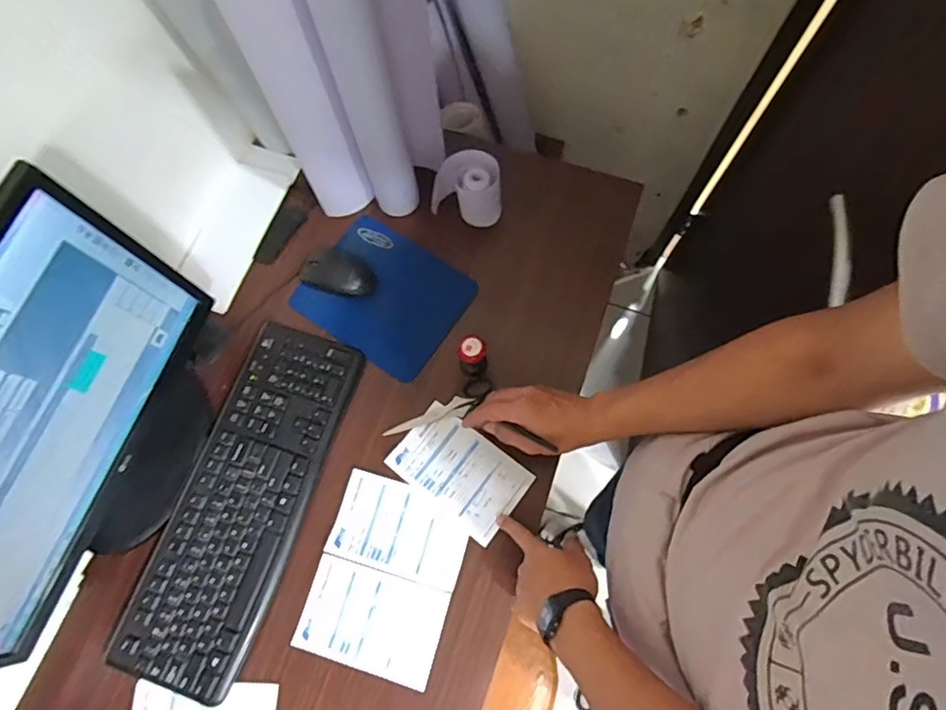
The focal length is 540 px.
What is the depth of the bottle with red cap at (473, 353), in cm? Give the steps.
Opposite edges: (474, 334), (474, 377)
Actual size ≈ 5.5 cm
Apparent size = 377 - 334 = 43 px
Distance = focal length × actual size / apparent size = 540 × 5.5 / 43 = 69.1 cm
